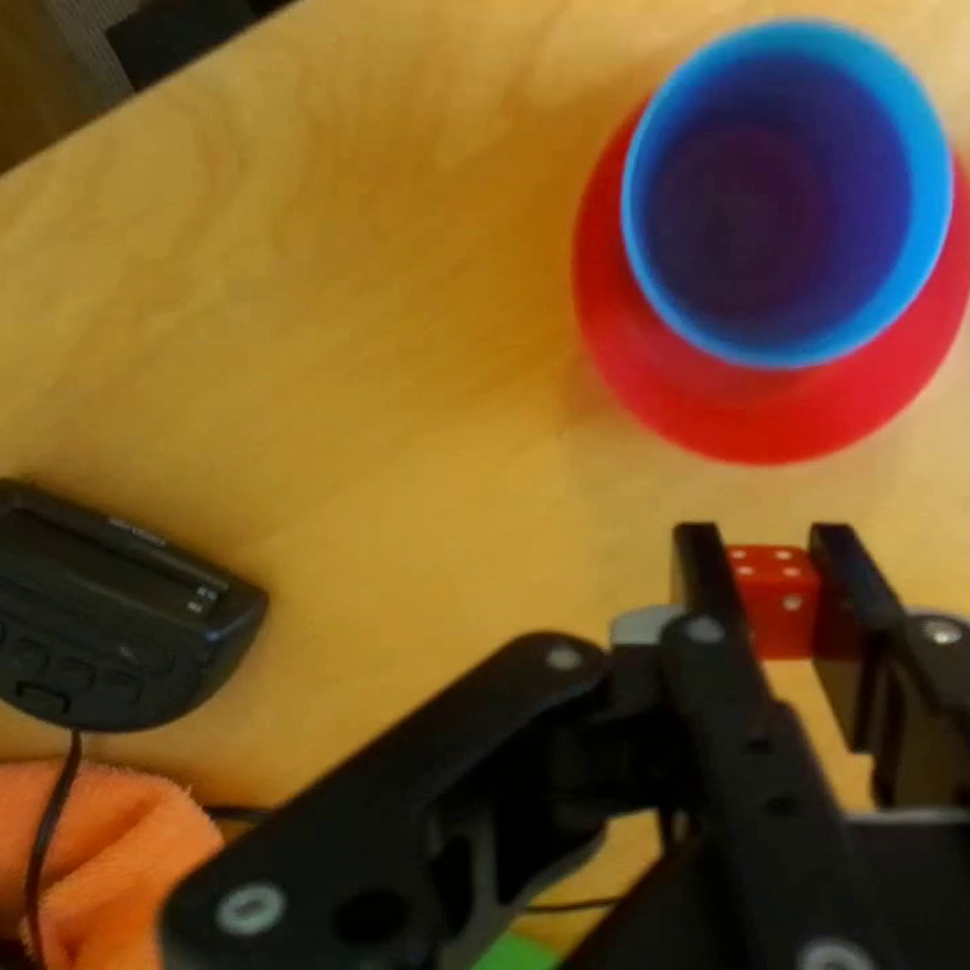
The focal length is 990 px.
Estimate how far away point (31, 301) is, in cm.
33.6
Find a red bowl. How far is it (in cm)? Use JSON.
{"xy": [751, 415], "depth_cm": 29.9}
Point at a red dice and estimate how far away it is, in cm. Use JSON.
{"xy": [773, 570], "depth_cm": 15.5}
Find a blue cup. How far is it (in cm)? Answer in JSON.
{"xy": [786, 177], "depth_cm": 32.0}
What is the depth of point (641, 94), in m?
0.322
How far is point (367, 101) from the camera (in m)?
0.321
